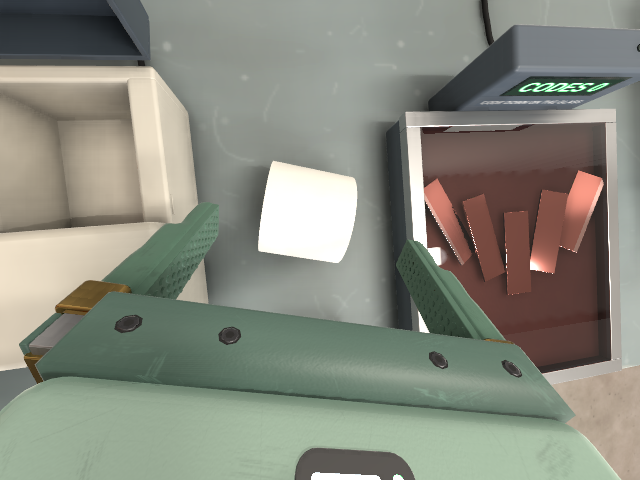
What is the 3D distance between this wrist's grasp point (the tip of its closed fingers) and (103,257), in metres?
0.139

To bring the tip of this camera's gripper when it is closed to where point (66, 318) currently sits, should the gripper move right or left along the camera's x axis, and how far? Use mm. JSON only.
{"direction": "left", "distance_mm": 59}

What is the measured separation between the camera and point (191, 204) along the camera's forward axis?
243mm

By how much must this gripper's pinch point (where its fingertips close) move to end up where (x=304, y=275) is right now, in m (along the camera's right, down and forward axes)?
(-0.014, 0.042, 0.134)

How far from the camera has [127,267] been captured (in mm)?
84

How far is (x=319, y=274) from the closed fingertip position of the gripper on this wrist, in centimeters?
14.3

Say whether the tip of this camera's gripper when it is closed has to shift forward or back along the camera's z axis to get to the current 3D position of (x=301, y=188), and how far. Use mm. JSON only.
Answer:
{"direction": "forward", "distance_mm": 51}

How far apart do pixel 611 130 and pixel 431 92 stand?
19.9 centimetres

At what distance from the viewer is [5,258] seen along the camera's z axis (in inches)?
6.21

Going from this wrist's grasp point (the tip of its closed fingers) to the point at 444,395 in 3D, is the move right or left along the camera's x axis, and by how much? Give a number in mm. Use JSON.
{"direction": "right", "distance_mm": 30}

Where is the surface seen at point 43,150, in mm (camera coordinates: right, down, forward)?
(-237, -77, 218)

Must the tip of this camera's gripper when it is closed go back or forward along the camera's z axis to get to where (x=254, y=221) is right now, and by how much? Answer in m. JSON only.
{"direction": "forward", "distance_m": 0.124}

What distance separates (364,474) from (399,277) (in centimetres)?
26.4

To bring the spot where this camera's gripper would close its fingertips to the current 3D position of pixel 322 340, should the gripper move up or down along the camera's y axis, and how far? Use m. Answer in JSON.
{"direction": "down", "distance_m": 0.026}

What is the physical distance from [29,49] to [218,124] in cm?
13.1

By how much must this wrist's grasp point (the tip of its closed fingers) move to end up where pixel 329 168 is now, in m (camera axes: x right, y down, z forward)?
(0.014, -0.079, 0.134)

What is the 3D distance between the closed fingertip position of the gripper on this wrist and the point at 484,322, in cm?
9.3

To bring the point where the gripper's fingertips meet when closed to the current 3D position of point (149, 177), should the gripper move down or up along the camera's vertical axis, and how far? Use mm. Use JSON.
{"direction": "up", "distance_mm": 45}

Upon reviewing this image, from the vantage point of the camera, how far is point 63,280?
6.41 inches

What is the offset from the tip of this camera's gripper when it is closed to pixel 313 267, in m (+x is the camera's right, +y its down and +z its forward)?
(-0.004, 0.033, 0.135)
